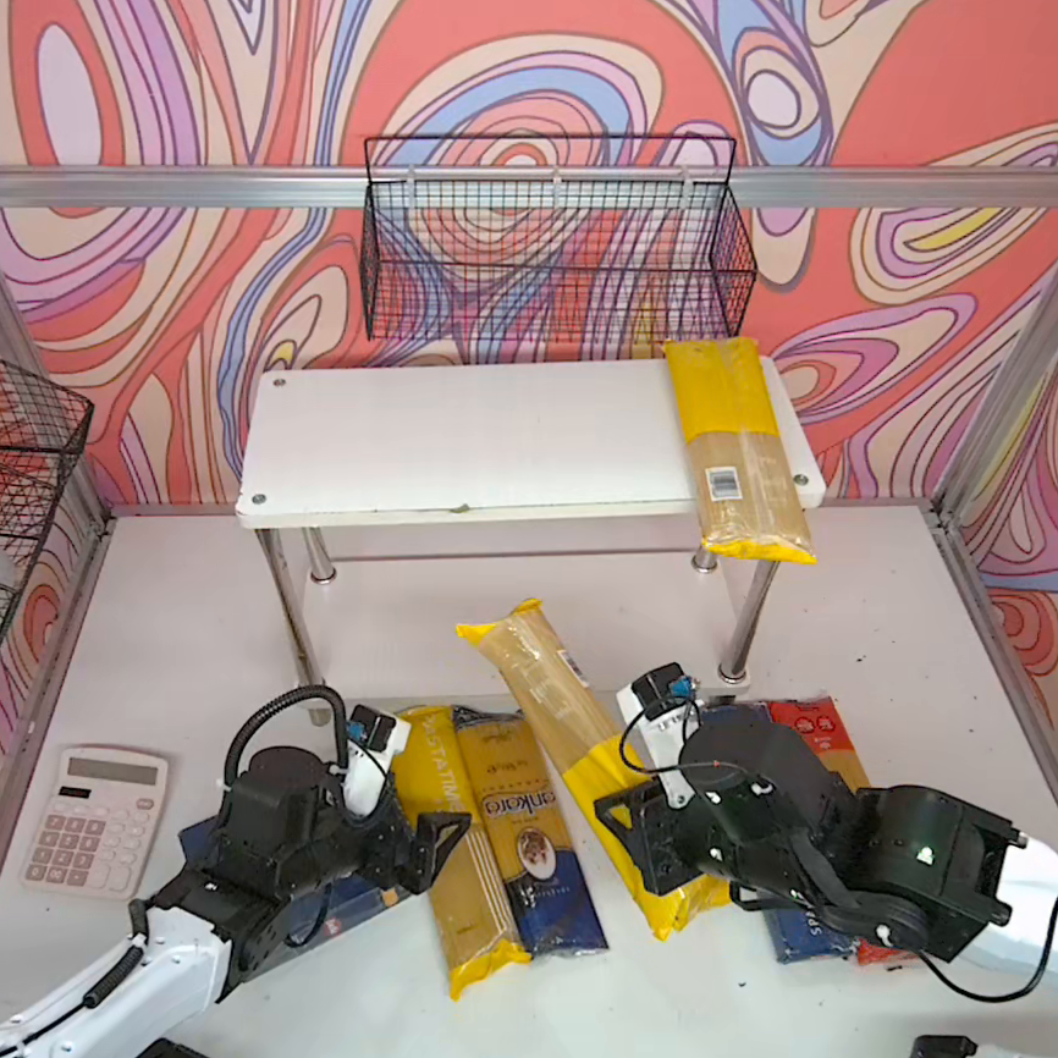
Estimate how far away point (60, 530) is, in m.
1.202
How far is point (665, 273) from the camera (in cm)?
103.5
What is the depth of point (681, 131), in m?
0.918
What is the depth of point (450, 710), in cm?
100.5
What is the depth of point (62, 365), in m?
1.089
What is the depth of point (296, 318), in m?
1.062
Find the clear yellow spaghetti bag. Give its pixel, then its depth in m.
(747, 491), 0.727 m
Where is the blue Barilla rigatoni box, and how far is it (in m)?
(358, 893), 0.825 m
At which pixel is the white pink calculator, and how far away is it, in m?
(95, 838), 0.904 m
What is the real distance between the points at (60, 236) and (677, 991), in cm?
100.1
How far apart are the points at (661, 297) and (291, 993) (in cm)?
85.0
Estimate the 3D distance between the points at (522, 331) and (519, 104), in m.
0.268
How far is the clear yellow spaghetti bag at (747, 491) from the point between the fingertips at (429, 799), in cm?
40.2
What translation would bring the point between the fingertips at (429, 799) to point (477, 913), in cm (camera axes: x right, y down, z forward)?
4.5, 11.0, 0.6
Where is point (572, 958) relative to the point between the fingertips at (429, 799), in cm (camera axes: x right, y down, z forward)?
13.5, 15.0, 0.0
